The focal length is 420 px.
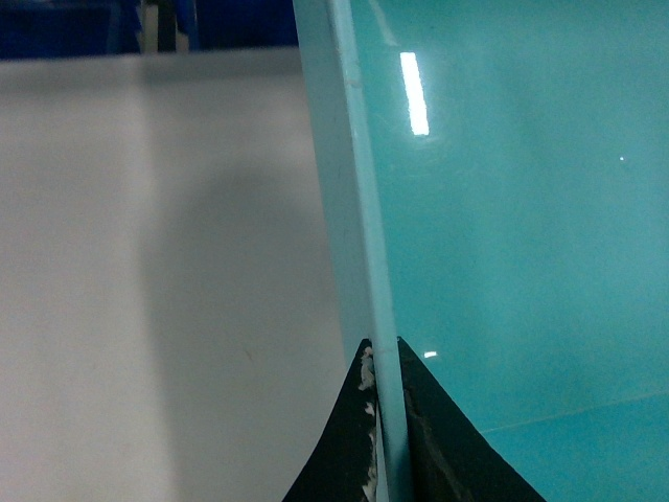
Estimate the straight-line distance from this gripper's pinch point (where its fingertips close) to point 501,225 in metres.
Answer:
0.123

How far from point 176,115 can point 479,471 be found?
13.41 inches

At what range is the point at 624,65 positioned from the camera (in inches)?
8.47

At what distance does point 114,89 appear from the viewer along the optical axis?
0.334m

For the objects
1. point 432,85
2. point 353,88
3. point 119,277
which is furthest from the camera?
point 119,277

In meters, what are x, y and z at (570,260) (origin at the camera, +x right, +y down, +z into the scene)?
(0.108, 0.000, 0.201)

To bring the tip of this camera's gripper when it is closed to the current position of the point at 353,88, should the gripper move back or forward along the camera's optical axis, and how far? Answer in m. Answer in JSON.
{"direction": "back", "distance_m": 0.025}

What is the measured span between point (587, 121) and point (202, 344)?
0.249 metres

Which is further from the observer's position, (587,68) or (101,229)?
(101,229)

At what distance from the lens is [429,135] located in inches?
7.64

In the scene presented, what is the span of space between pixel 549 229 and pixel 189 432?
22.7cm

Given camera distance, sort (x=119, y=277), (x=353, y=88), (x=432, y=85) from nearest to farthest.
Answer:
(x=353, y=88)
(x=432, y=85)
(x=119, y=277)

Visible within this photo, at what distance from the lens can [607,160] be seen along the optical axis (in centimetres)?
20.9

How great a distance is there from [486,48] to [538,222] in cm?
8.6

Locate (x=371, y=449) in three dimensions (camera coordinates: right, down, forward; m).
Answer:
(0.005, 0.030, 0.067)

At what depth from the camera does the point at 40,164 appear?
0.302 metres

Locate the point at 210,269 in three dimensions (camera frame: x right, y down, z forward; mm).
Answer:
(-89, 5, 287)

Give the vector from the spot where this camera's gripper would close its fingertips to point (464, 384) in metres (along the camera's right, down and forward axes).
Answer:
(0.045, 0.031, 0.085)

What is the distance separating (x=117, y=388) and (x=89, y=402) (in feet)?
0.053

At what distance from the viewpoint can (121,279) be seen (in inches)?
10.91

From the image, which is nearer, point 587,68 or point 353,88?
point 353,88

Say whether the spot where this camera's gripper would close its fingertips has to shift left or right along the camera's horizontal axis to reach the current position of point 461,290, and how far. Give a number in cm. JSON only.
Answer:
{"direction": "right", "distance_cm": 4.5}

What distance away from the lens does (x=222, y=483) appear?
24.5 centimetres

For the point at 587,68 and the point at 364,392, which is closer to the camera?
the point at 364,392

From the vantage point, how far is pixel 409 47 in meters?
0.193

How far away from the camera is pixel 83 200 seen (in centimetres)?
29.6

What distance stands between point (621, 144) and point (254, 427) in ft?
0.831
